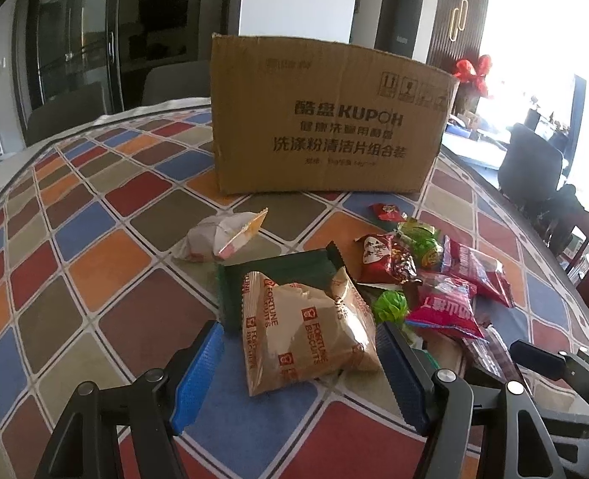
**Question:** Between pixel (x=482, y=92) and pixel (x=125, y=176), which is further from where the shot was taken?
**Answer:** pixel (x=482, y=92)

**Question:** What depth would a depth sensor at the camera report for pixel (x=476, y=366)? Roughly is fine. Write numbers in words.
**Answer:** thirteen centimetres

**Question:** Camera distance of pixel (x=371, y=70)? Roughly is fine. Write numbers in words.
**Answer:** eighteen centimetres

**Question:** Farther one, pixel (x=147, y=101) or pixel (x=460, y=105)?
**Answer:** pixel (x=460, y=105)

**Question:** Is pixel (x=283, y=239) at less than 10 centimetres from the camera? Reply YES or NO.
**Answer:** NO

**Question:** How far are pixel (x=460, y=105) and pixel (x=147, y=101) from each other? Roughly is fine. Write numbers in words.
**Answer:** two hundred eighty centimetres

